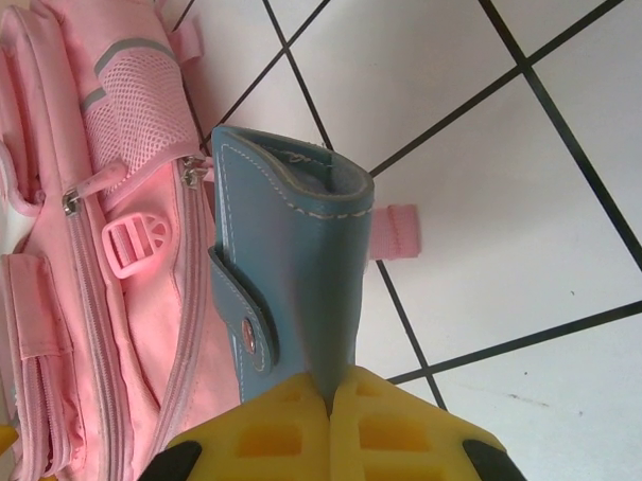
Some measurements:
1. Of the wallet located at (294, 269) and the spot at (137, 372), which one is farther from the camera?
the spot at (137, 372)
2. Work out how far the spot at (261, 27) is from the camera's viewpoint. (Unit: meters)
0.26m
3. Q: distance between the spot at (119, 100) and the wallet located at (294, 269) (meters)?
0.23m
4. please estimate depth for the spot at (207, 81)
(Unit: meters)
0.31m
